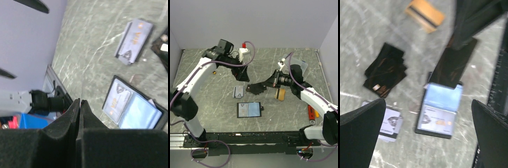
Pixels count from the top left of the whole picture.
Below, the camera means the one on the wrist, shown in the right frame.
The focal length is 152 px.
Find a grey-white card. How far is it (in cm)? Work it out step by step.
Position in the image: (387, 124)
Endpoints: (387, 133), (393, 110)
Span in pixels = √((393 − 387)² + (133 − 110)²) = 24 px
Actual span ≈ 5.4 cm
Distance from the camera = focal length × actual span / span in pixels = 152 × 5.4 / 24 = 34.2 cm
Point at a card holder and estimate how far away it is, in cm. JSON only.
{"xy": [440, 110], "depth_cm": 39.3}
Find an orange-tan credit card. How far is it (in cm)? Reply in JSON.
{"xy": [425, 14], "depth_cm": 38.8}
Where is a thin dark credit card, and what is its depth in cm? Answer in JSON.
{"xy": [452, 64], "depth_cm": 21.3}
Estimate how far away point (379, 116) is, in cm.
13.5
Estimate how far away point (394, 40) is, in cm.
37.1
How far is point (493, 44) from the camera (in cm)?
47.3
